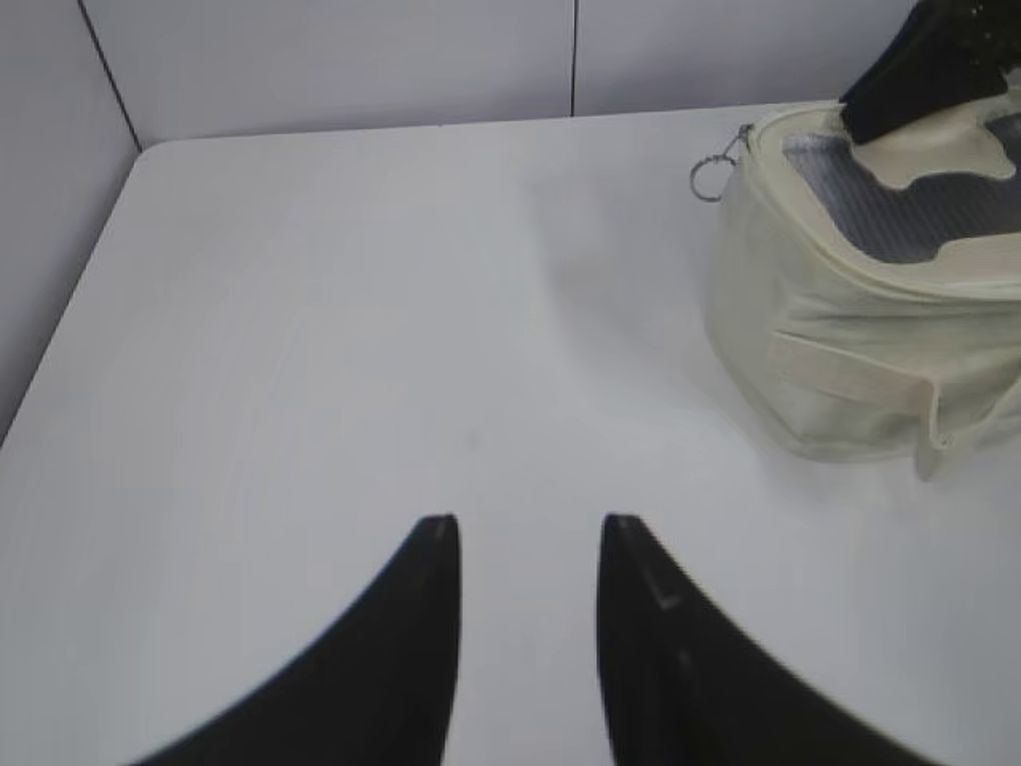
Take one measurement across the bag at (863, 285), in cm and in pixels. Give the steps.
Real size: about 17.3 cm
Edge pixels: (863, 146), (863, 458)
Size in the image = 458 - 146 = 312 px
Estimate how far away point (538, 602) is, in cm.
39.8
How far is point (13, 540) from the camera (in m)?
0.432
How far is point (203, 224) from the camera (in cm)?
61.3
